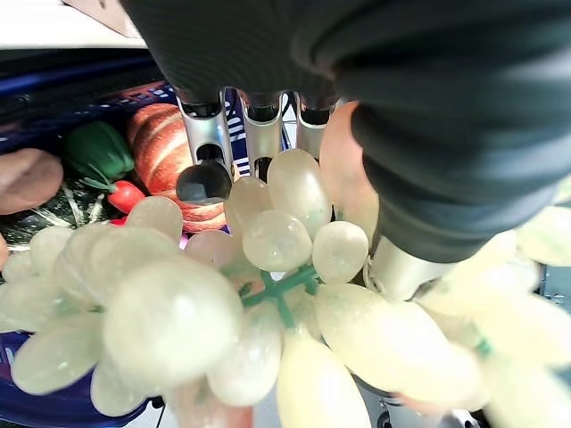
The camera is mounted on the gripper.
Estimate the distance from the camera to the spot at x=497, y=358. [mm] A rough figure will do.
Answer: 93 millimeters
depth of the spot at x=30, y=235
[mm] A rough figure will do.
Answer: 341 millimeters
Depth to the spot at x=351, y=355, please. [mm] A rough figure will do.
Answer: 89 millimeters
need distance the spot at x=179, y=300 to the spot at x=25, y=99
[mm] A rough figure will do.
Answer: 260 millimeters
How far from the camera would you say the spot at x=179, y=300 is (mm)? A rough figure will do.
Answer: 78 millimeters
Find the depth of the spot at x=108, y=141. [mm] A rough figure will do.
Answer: 369 millimeters
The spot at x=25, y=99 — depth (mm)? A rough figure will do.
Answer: 220 millimeters
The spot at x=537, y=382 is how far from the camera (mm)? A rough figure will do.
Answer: 81 millimeters
